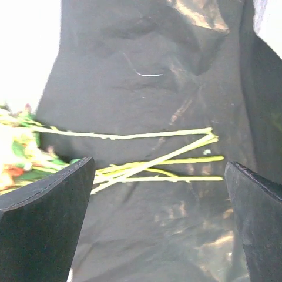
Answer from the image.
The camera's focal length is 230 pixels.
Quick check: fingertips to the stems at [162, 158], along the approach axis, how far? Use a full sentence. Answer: The along-axis distance from the fingertips to the stems at [162, 158] works out to 10.2 cm.
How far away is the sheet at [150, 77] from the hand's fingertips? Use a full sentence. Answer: Measured from the fingertips, the sheet at [150, 77] is 20.4 cm away.
